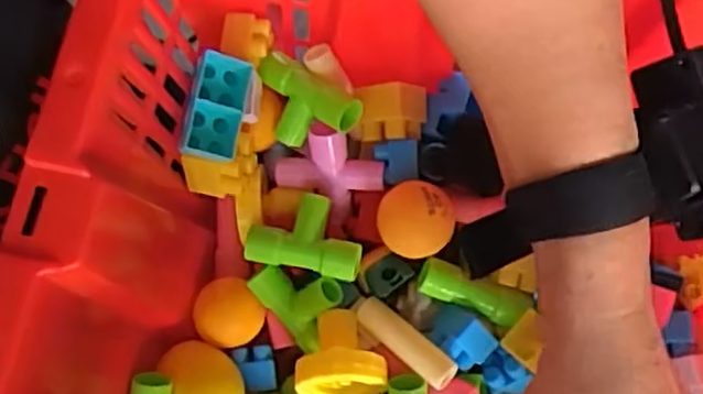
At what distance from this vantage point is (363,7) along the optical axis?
40.1cm

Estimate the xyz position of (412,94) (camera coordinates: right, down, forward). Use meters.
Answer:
(0.032, -0.053, 0.377)

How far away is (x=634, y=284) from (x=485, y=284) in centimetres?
12.8

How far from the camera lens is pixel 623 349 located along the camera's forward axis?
243mm

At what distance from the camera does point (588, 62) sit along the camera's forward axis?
23.7cm

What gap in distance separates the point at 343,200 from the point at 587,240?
0.566 ft

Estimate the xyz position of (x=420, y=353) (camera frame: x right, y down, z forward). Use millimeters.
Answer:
(33, 76, 354)

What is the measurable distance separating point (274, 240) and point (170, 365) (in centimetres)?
8.1

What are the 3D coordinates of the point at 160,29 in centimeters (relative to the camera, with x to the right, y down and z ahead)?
(-8.1, -7.2, 31.2)

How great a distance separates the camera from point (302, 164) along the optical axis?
1.269 ft

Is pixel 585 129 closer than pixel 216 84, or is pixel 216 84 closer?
pixel 585 129

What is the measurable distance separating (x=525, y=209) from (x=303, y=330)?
14.8 centimetres

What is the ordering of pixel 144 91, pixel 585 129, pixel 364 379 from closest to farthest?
pixel 585 129 < pixel 144 91 < pixel 364 379

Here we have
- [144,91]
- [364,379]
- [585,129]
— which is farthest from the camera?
[364,379]

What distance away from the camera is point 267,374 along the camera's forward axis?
376 mm

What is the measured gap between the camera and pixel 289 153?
400 mm

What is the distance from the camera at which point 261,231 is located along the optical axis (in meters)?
0.368

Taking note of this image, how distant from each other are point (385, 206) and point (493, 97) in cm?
12.2

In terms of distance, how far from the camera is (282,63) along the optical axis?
0.376 metres

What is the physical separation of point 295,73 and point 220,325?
135 millimetres

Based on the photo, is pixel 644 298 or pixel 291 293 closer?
pixel 644 298

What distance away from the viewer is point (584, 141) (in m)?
0.238

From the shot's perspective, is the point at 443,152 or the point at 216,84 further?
the point at 443,152
